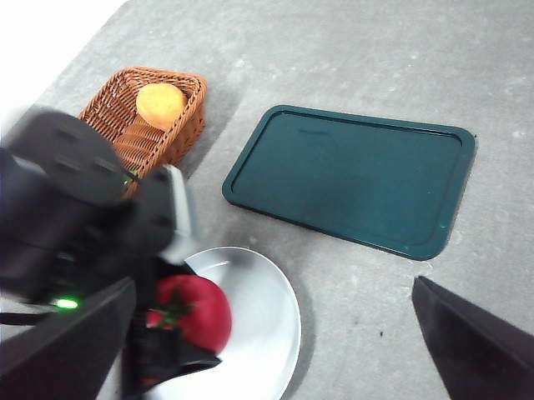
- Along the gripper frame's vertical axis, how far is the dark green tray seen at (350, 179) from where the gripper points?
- 63 mm down.
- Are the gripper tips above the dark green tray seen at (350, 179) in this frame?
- No.
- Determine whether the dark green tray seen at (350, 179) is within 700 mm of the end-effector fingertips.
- Yes.
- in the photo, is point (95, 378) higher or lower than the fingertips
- Lower.
